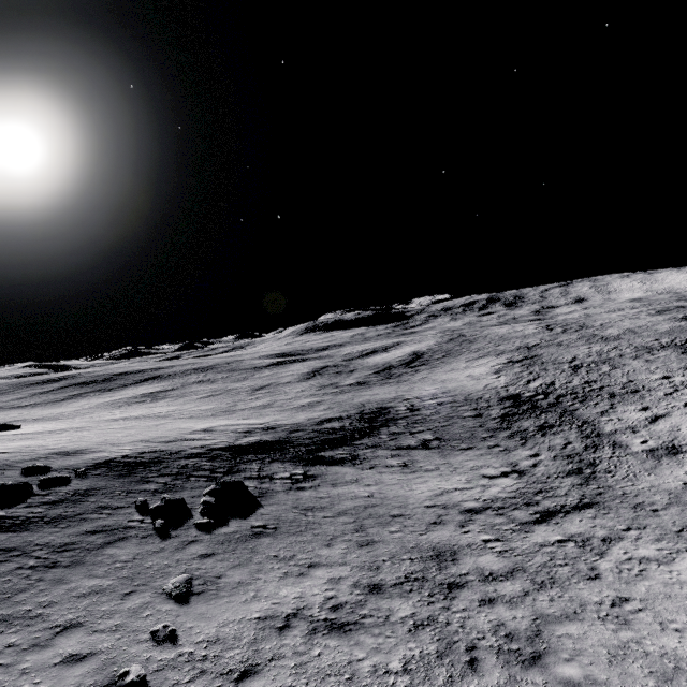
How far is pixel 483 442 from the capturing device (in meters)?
24.1

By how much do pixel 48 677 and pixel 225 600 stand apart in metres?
3.50

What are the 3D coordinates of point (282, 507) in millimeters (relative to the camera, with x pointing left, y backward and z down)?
(2626, -14875, 7089)

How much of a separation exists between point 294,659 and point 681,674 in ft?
25.7

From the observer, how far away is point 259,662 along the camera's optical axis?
6.96 meters

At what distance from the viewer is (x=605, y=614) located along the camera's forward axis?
8773 mm

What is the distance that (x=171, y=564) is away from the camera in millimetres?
10227

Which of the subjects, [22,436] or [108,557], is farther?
[22,436]

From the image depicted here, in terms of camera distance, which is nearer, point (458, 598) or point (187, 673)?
point (187, 673)

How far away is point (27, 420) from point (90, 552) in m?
48.6

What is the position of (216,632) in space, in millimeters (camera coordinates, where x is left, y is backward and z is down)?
(2858, -7719, 6501)

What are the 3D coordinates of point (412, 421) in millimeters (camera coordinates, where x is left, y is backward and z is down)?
(-5990, -29719, 6733)

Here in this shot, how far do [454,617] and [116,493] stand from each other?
14.1 metres

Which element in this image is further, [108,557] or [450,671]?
[108,557]

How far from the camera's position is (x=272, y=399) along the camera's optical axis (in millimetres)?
43312

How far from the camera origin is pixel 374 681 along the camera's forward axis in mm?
6648

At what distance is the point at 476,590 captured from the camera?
970 centimetres

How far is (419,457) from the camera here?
2195cm

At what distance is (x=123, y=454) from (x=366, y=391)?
2828 centimetres

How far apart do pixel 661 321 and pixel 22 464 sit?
80.7m

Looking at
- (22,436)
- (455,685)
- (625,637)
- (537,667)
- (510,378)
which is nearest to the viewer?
(455,685)

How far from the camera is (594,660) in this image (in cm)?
726

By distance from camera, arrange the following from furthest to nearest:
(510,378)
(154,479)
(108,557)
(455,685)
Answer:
(510,378), (154,479), (108,557), (455,685)
